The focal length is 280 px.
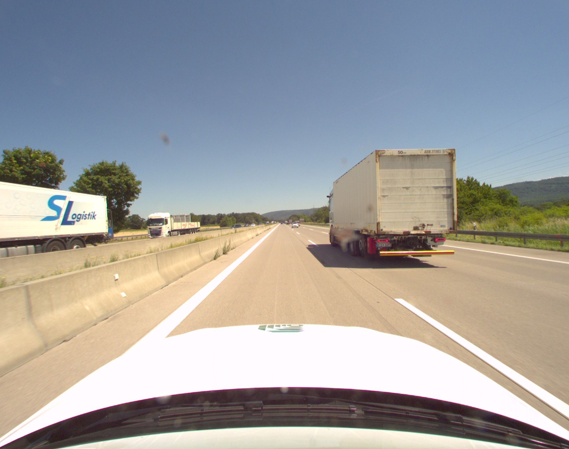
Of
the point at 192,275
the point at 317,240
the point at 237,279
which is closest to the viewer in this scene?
the point at 237,279

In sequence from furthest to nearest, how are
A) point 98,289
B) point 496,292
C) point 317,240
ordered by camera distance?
point 317,240 > point 496,292 > point 98,289

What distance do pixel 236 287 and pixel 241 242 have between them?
524 inches

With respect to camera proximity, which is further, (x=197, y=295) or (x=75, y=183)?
(x=75, y=183)

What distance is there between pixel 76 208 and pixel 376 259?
611 inches

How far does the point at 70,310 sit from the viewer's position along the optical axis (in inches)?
154

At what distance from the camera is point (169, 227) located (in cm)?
3838

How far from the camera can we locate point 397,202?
7.91 meters

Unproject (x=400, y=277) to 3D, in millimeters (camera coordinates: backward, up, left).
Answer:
(-7467, -1394, -3082)

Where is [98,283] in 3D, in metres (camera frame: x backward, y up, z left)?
(-4.60, -0.99, 3.14)

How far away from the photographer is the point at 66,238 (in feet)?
46.7

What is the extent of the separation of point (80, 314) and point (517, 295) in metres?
7.77

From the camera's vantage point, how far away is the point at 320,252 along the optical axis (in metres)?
13.4

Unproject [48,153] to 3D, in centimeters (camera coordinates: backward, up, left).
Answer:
(-2765, 715, 2420)

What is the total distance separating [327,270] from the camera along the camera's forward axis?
8644mm

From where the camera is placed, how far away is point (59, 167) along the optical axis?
2887 cm

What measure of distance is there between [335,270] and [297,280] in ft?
5.76

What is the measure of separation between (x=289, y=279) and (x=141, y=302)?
140 inches

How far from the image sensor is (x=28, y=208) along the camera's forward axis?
11.9 meters

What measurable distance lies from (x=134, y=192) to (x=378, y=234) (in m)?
41.5

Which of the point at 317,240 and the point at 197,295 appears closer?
the point at 197,295

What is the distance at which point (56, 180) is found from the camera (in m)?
29.1

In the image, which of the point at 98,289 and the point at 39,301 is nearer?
the point at 39,301
